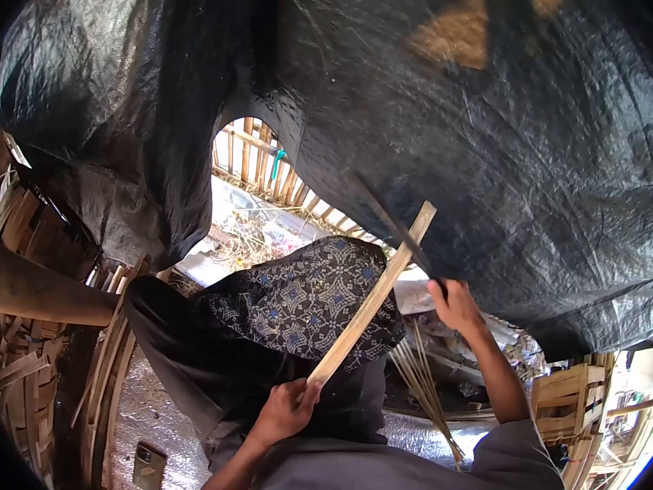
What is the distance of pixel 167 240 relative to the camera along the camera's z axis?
1.936ft

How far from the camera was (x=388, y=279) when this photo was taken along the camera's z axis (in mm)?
379

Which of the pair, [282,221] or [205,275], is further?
[282,221]

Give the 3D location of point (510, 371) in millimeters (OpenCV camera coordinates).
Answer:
(303, 217, 293)

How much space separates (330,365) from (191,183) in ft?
1.695

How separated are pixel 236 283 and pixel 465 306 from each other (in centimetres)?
47.9

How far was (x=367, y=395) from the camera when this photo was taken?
375 mm

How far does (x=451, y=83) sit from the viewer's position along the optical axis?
0.339 m

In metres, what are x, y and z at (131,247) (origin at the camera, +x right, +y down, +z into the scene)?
(-0.742, 0.019, 0.738)

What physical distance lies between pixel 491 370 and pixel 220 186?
131.7 centimetres

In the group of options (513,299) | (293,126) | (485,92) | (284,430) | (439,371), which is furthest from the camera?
(439,371)

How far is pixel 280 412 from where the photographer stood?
27.2 centimetres

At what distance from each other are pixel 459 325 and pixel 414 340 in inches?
34.29

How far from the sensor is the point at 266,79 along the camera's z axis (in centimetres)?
62.1

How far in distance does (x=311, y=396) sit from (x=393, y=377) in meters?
0.993

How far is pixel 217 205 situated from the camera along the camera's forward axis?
120.7 centimetres

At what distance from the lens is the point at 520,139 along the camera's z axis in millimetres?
361

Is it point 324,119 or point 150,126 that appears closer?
point 150,126

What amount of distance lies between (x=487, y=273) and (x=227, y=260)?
3.529 ft

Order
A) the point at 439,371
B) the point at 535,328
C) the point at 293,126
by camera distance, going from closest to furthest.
the point at 293,126, the point at 535,328, the point at 439,371

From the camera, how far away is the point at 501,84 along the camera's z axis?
290 millimetres

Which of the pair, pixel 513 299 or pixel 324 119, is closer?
pixel 324 119

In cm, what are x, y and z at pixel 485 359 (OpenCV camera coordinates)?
(26.0, 19.3, 32.3)
